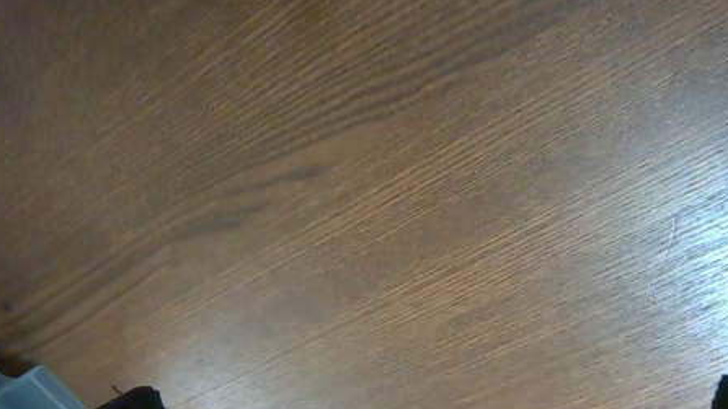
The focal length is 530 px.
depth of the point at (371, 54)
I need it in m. 0.232
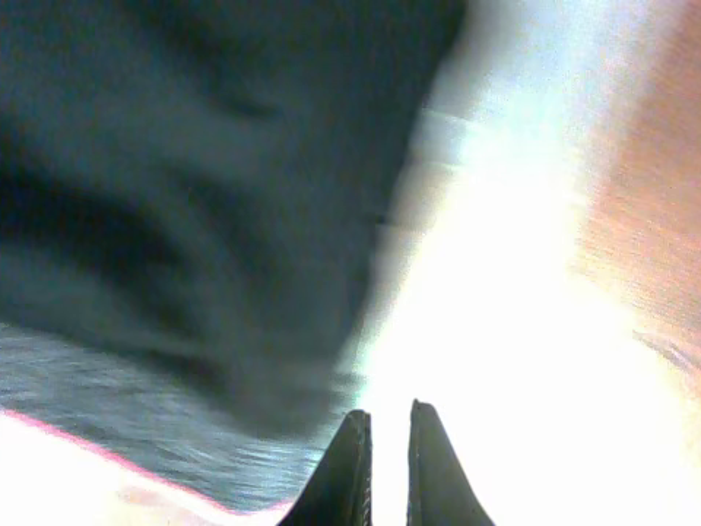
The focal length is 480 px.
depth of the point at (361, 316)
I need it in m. 0.267
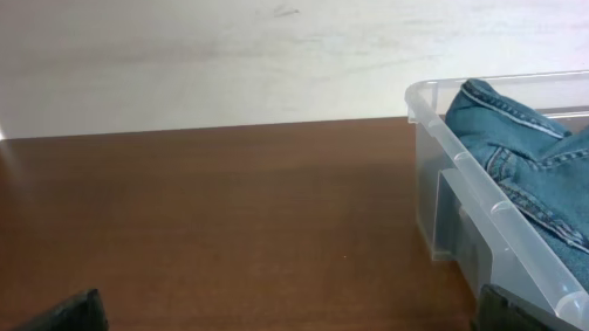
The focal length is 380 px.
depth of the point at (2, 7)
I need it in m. 0.567
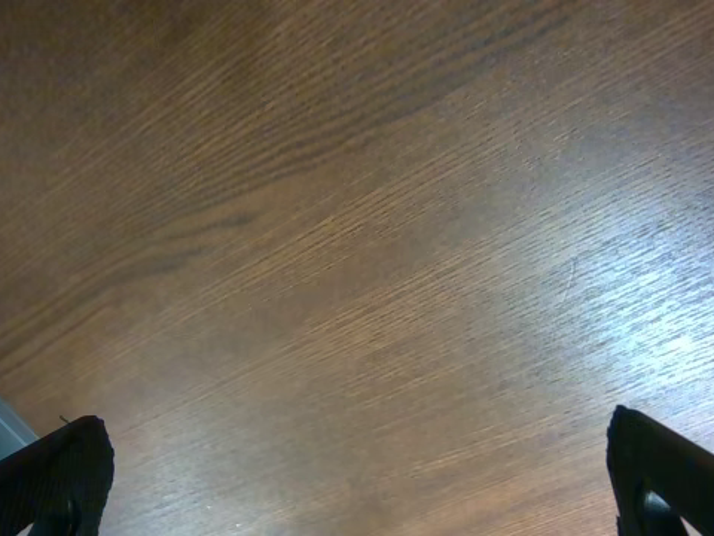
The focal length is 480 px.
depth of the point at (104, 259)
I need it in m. 0.264
